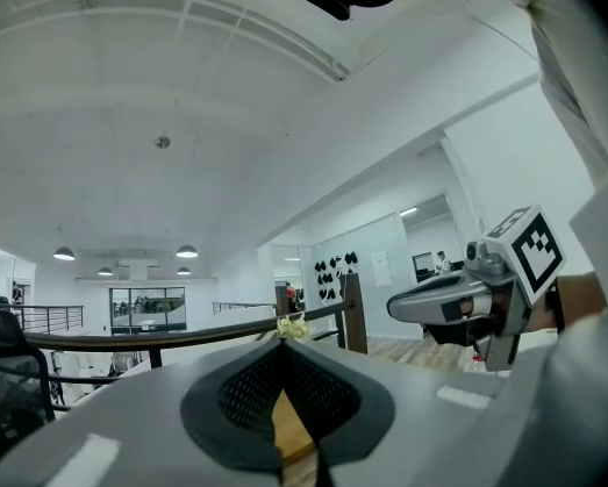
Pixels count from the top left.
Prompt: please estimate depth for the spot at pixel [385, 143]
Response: Roughly 1.43 meters

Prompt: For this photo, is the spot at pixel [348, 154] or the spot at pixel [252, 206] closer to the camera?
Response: The spot at pixel [348, 154]

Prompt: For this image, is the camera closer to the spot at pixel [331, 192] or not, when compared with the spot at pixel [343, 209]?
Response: Yes

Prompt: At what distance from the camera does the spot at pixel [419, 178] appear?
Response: Roughly 2.90 meters

